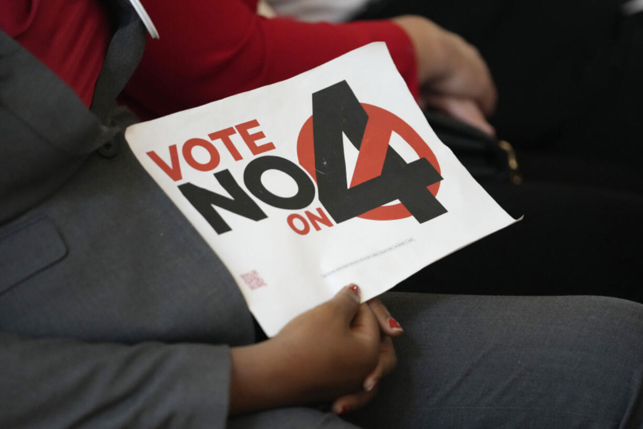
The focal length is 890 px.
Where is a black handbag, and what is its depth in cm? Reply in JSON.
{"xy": [475, 148], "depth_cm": 108.6}
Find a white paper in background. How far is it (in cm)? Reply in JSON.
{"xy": [334, 245], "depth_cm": 74.3}
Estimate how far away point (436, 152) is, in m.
0.809
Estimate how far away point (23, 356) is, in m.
0.652
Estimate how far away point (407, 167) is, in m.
0.794
